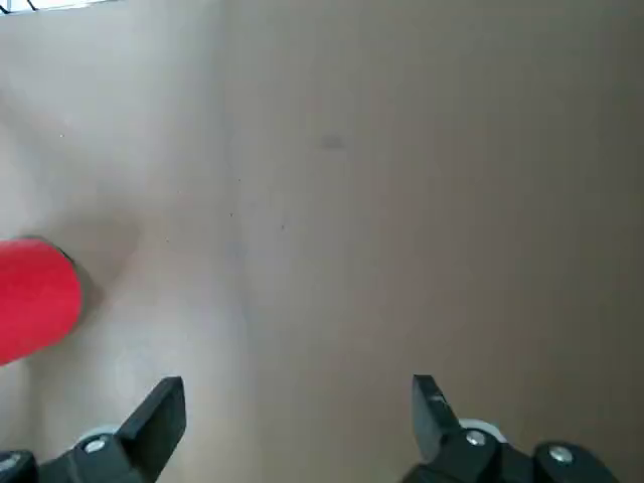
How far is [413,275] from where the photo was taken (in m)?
0.626

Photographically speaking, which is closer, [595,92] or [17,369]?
[595,92]

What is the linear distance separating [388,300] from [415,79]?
0.349 meters

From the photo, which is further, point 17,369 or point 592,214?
point 17,369

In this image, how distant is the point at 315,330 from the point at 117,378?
1.142 ft

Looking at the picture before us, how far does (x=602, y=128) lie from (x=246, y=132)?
0.555m

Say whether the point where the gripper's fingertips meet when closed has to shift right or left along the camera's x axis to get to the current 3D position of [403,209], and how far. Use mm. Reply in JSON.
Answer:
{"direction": "right", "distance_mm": 135}

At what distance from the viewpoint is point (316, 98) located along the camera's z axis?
0.609m

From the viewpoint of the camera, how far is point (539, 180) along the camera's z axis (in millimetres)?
608

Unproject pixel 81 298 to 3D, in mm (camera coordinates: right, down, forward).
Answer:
(-397, 90, 634)

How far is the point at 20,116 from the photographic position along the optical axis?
2.060 ft

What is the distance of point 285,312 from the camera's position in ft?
2.091

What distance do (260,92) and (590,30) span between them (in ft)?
1.682

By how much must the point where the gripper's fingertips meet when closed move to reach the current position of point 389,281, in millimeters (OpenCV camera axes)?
(116, 7, 472)

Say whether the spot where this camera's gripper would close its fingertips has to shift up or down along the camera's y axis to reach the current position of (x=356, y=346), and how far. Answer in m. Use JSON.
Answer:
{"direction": "down", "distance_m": 0.115}

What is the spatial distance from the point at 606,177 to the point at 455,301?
11.94 inches

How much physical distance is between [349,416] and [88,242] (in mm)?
521

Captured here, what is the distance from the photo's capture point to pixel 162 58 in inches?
24.13

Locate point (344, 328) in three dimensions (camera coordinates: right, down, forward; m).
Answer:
(0.035, 0.139, 0.636)

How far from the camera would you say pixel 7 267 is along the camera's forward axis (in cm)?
51.7

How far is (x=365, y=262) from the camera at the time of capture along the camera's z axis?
62.7cm

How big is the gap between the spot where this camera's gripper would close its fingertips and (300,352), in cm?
50.3

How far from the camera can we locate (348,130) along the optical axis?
2.006 ft

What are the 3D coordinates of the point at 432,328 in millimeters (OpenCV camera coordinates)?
(177, 138, 631)
